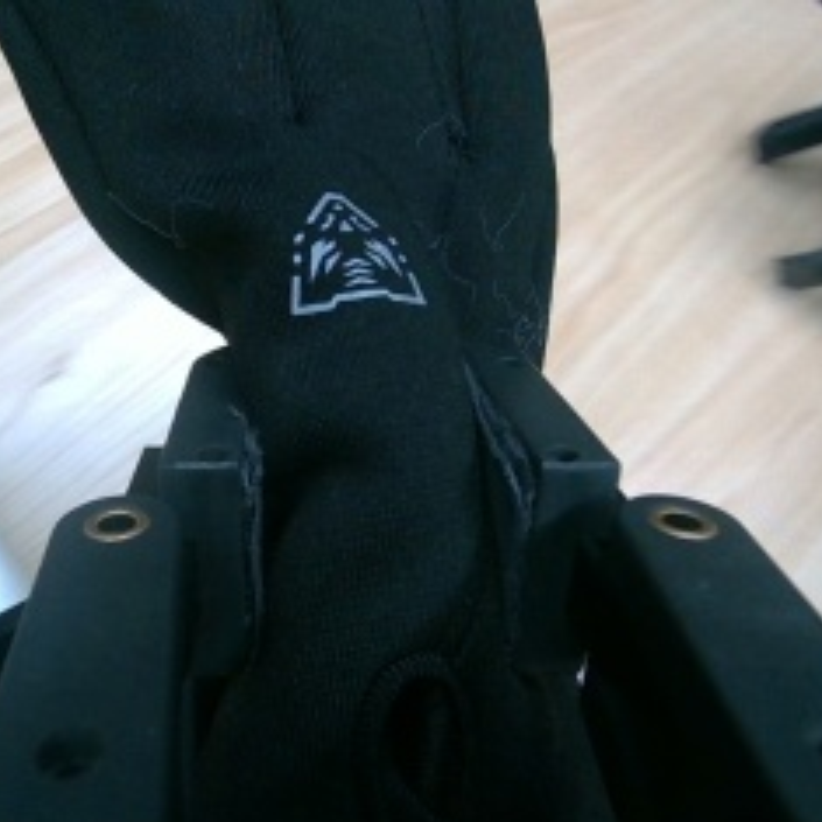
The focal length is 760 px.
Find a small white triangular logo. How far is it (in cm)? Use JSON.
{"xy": [355, 260], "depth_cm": 9.9}
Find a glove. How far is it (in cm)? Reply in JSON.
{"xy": [337, 211], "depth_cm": 10.2}
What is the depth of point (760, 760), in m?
0.05
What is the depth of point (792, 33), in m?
0.47
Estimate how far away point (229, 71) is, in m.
0.10
